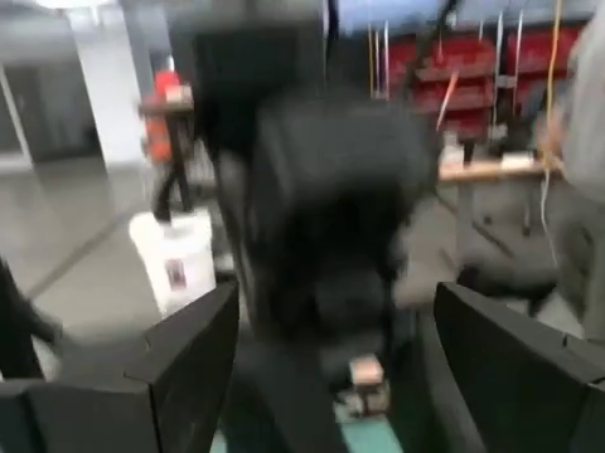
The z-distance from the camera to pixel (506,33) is 3784 mm.
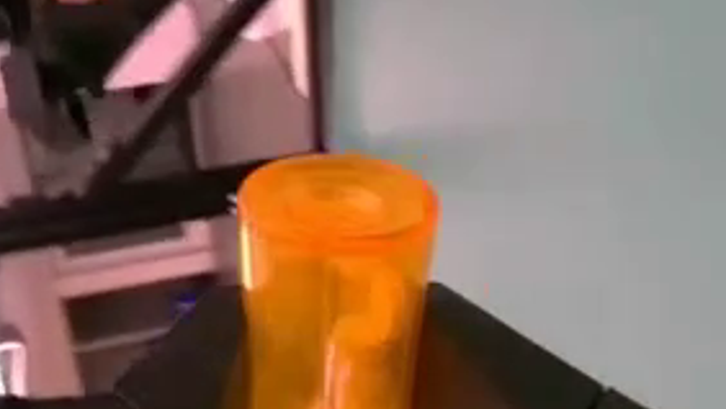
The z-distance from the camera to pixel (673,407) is 347 mm.
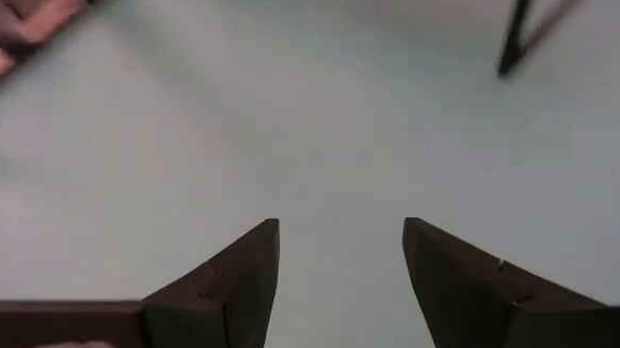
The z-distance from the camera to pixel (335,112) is 339 mm.
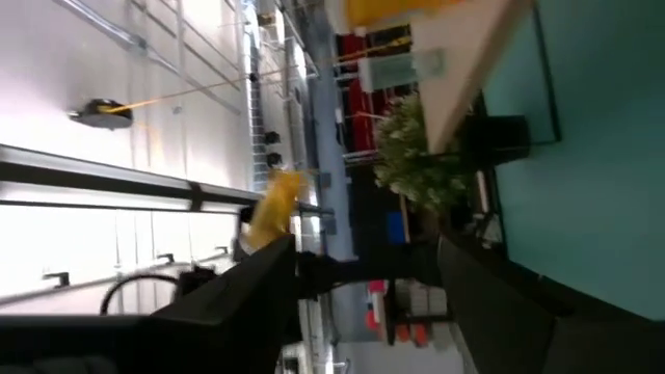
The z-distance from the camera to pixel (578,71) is 332 mm.
